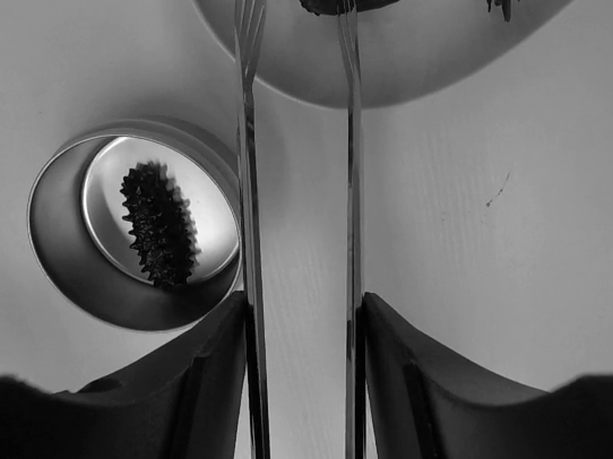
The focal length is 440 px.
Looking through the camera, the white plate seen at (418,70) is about 224 mm away.
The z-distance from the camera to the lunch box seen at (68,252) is 248 mm.
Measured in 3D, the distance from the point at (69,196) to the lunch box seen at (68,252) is 33 mm.
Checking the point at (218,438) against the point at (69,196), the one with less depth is the point at (218,438).
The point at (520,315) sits 299 mm from the camera.
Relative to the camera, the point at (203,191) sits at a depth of 269 mm.
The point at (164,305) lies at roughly 266 mm from the camera.
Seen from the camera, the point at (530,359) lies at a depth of 311 mm.
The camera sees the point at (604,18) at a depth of 235 mm.
